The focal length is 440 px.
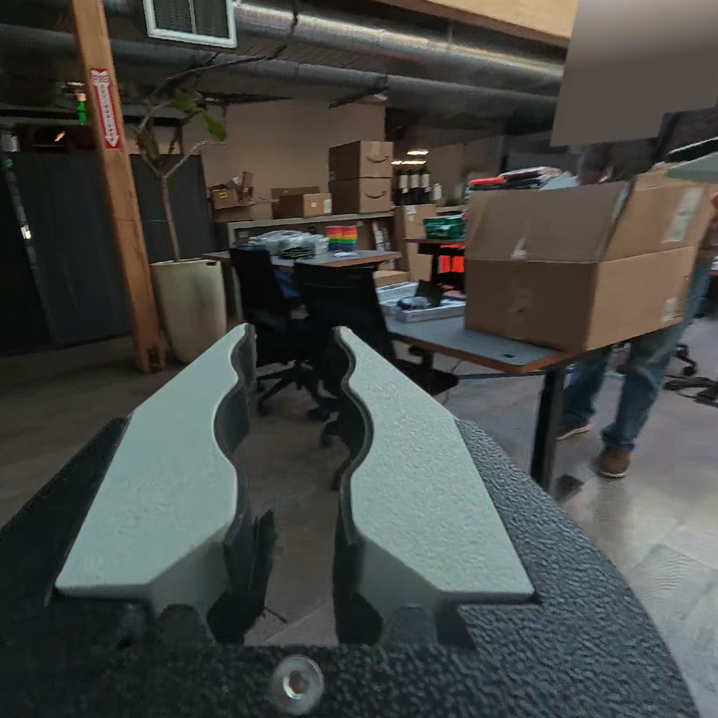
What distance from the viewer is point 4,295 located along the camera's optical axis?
3627mm

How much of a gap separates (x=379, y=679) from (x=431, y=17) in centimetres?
609.1

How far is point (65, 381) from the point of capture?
317.5 centimetres

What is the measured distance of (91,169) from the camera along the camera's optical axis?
12.654 feet

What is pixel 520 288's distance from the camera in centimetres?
161.9

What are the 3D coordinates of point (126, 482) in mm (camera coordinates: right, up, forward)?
(-42, -22, 73)

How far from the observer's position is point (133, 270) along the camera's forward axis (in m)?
3.105

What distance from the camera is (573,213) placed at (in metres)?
1.478

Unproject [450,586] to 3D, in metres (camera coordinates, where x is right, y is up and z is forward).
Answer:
(0.012, -0.033, 0.065)

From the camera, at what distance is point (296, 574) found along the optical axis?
1.503 metres

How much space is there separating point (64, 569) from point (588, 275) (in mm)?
1577

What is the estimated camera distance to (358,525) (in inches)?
2.83

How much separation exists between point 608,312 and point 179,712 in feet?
5.438

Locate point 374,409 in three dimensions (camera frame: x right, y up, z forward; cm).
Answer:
(0.2, -1.2, 9.9)

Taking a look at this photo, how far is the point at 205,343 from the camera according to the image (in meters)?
3.501

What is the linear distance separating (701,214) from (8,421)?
3.523 meters
